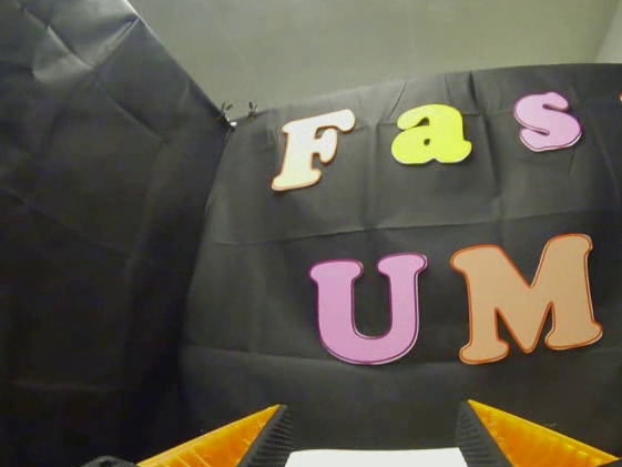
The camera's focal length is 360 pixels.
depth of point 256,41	182 cm.
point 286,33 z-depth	177 cm.
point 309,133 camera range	108 cm.
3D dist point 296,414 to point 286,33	210 cm.
